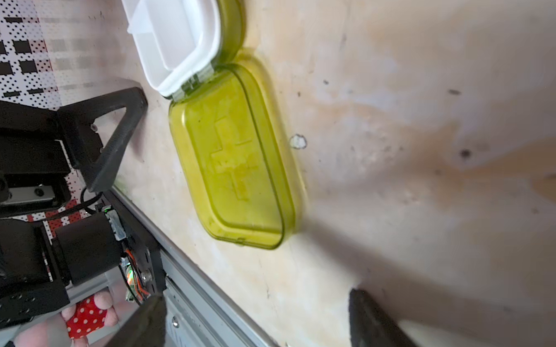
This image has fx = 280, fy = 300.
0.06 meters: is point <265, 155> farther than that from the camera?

Yes

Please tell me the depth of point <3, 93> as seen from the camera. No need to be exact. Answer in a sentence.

Point <3, 93> sits about 0.43 meters away.

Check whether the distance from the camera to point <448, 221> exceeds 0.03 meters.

Yes

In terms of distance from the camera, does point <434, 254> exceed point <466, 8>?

Yes

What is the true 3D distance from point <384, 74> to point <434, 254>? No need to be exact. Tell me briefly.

Close to 0.05 meters.

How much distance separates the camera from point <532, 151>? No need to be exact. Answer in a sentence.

The depth is 0.06 meters.

